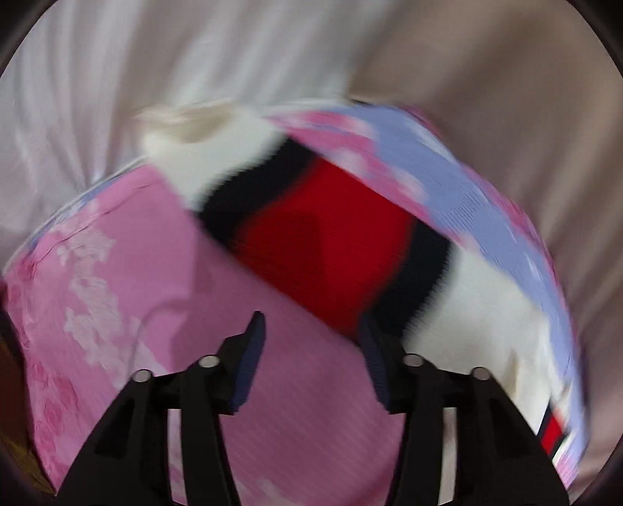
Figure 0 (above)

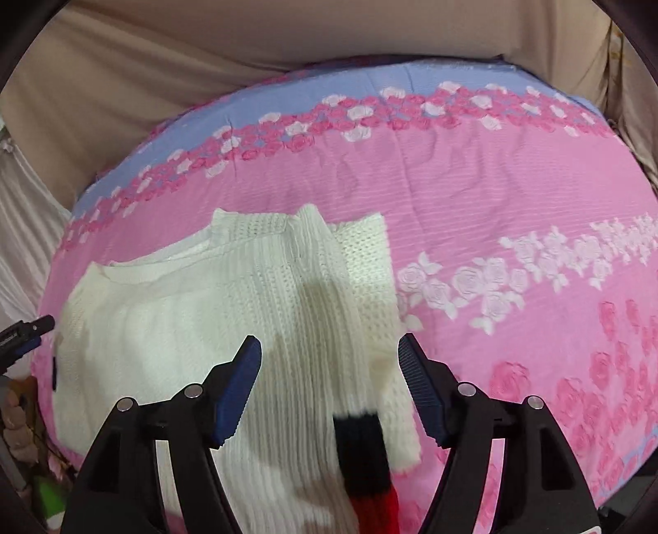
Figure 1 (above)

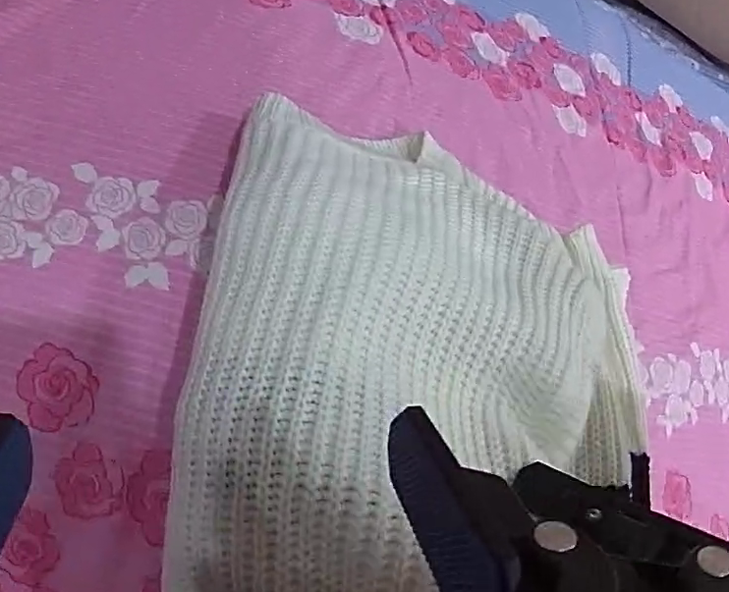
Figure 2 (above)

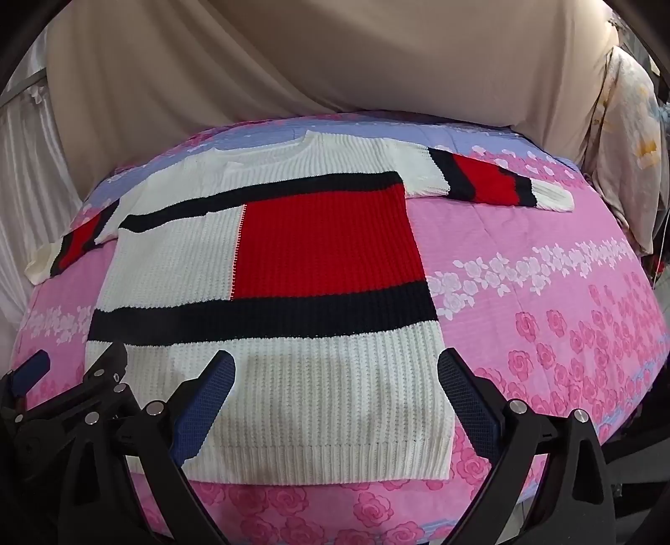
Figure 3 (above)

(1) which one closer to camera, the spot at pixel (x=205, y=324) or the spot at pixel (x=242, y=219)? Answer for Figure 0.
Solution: The spot at pixel (x=205, y=324)
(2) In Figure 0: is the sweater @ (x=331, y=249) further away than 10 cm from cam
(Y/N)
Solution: Y
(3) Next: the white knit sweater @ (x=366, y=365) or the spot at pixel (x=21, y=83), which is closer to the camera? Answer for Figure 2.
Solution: The white knit sweater @ (x=366, y=365)
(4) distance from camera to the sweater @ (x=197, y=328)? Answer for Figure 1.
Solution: Approximately 17.0 cm
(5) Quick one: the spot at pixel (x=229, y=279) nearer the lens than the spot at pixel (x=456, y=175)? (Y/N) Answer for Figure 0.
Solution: Y
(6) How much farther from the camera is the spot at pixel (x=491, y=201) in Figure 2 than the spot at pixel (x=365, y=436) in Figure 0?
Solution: 20.4 cm
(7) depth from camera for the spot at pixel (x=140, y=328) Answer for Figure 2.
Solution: Approximately 25.8 cm
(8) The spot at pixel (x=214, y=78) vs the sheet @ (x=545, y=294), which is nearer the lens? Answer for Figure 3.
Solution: The sheet @ (x=545, y=294)
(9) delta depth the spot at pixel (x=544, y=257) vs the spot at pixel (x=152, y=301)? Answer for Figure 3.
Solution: Approximately 4.2 cm
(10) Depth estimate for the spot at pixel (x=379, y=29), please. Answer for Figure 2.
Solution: Approximately 41.9 cm
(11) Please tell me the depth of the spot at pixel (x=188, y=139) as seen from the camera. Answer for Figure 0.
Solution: Approximately 18.8 cm
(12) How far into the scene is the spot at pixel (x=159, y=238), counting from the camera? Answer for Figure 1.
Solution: Approximately 27.0 cm
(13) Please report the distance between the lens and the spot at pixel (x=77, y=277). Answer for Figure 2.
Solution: Approximately 25.3 cm
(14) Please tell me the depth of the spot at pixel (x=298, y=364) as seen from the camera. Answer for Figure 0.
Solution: Approximately 14.4 cm
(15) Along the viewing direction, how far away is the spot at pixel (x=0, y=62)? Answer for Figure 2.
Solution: Approximately 27.7 cm
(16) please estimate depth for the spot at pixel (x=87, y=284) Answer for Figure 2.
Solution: Approximately 25.4 cm
